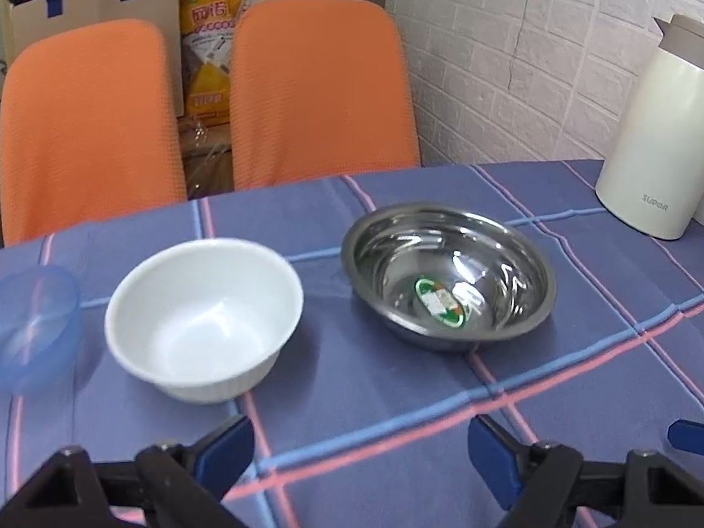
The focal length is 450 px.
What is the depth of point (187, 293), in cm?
27.0
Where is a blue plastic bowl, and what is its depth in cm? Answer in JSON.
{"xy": [18, 339], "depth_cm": 24.7}
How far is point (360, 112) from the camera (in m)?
0.815
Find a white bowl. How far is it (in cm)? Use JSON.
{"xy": [202, 319], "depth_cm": 27.6}
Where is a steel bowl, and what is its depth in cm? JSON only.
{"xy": [454, 279], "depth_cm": 32.5}
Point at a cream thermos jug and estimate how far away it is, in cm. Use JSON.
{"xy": [657, 171], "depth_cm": 40.1}
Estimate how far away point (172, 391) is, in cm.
21.2
